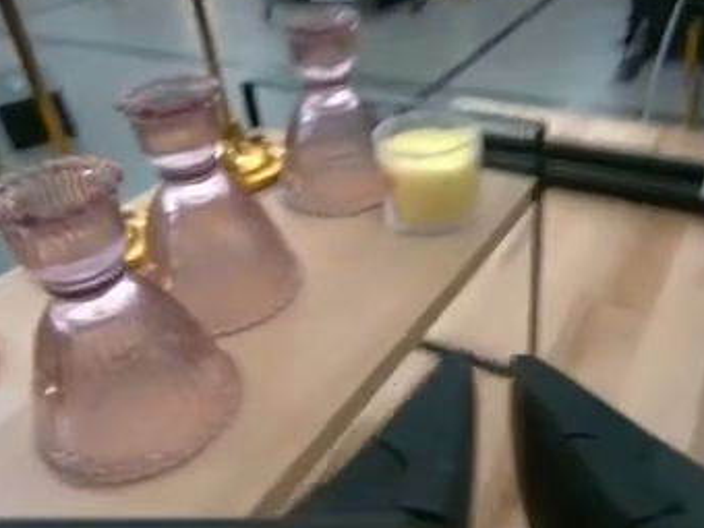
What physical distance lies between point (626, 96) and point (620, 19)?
106.2cm

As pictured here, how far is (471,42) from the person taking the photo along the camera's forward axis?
10.989 feet

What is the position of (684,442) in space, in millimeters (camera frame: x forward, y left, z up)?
(363, -190, -102)

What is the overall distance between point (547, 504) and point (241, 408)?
0.161 metres

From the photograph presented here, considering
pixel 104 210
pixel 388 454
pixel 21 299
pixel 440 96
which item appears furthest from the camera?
pixel 440 96

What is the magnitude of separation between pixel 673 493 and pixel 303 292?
0.746ft

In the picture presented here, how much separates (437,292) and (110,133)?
111.55 inches

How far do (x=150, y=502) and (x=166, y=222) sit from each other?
0.111m

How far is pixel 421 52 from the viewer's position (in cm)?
328.2

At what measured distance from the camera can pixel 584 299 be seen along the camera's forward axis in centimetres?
47.9

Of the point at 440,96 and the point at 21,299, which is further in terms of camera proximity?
the point at 440,96

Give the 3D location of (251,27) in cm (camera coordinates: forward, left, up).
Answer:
(370.7, 52.9, 127.6)

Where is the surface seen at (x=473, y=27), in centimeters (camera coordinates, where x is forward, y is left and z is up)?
(353.3, -65.3, 126.4)

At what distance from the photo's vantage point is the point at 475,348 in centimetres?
44.9

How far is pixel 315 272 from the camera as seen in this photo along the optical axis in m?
0.292

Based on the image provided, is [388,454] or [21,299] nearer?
[388,454]

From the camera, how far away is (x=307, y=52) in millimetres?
322

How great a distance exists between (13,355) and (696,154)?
0.616 meters

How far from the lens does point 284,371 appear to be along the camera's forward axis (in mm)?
243

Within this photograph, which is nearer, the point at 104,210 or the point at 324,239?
the point at 104,210

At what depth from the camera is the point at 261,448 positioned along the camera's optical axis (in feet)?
0.704

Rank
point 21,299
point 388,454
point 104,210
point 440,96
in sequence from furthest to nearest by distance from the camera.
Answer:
point 440,96 → point 21,299 → point 104,210 → point 388,454

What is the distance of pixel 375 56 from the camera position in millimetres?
3319
